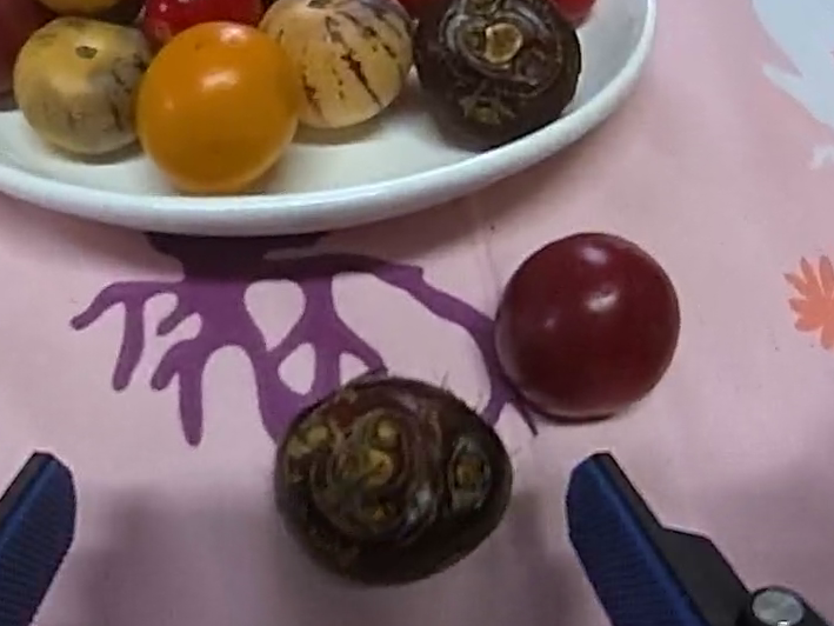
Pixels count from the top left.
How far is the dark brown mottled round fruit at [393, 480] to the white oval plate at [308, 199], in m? 0.057 m
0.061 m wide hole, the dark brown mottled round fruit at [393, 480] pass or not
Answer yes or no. yes
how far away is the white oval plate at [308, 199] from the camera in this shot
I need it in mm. 144 mm
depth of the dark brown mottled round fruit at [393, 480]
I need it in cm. 12.5 cm
